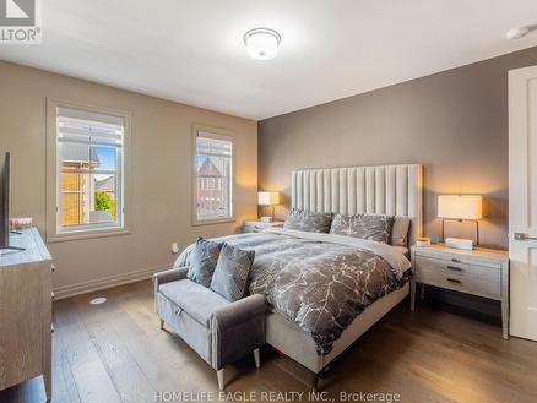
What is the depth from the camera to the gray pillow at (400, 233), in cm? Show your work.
Edge pixels: (403, 216), (398, 246)
Physical span across the view ≈ 35.9 cm
Span in pixels = √((403 − 398)² + (246 − 216)²) = 30 px
Focal length ≈ 270 px
Depth = focal length × physical span / span in pixels = 270 × 35.9 / 30 = 323.1 cm
